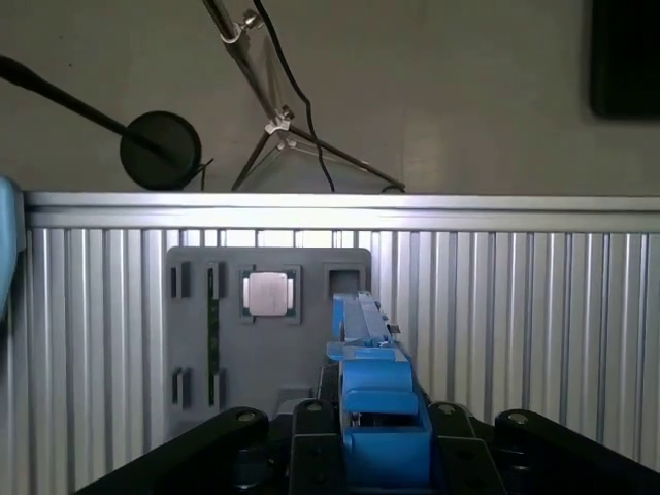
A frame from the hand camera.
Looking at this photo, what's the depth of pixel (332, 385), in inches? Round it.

I'd say 5 inches.

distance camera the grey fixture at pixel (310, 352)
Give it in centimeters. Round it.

Looks like 41 centimeters.

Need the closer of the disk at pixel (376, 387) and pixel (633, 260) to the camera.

Looks like the disk at pixel (376, 387).

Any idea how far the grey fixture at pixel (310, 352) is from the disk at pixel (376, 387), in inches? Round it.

It's about 12 inches.

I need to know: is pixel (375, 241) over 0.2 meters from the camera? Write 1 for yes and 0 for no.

1

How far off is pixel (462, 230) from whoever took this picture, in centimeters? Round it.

I'd say 42 centimeters.

